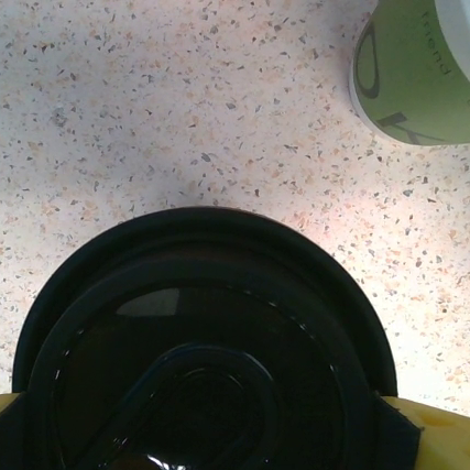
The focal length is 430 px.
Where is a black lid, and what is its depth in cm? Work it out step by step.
Pixel: (190, 350)
Edges: (14, 367), (392, 365)
Apparent size = sqrt((392 - 14)^2 + (367 - 365)^2) = 378 px
Real size: about 8.4 cm
Distance = focal length * real size / apparent size = 430 * 8.4 / 378 = 9.6 cm
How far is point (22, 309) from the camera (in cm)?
21.6
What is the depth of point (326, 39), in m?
0.196
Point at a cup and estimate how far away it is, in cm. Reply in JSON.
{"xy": [433, 80], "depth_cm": 12.1}
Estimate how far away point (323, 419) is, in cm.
8.7
